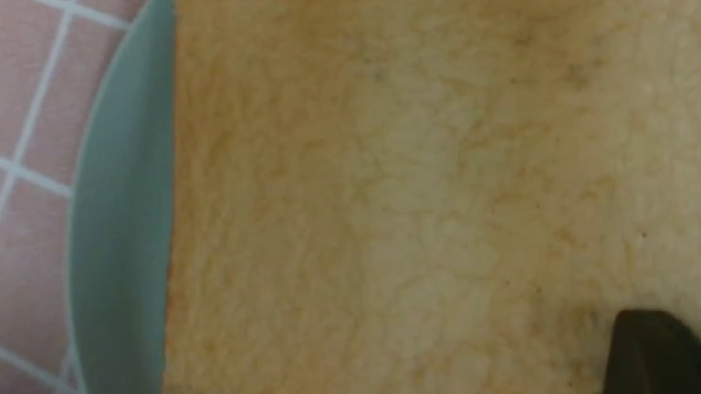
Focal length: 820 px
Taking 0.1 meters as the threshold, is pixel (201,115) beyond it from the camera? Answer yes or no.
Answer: yes
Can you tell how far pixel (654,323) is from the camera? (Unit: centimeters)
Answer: Its depth is about 10.7 centimeters.
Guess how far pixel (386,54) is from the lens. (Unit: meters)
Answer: Roughly 0.156 meters from the viewpoint.
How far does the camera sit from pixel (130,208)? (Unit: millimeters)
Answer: Looks like 225 millimeters.
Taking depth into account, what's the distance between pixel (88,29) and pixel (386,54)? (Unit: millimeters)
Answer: 142 millimeters or so.
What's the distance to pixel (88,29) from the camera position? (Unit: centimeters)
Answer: Pixel (88,29) sits about 26.4 centimeters away.
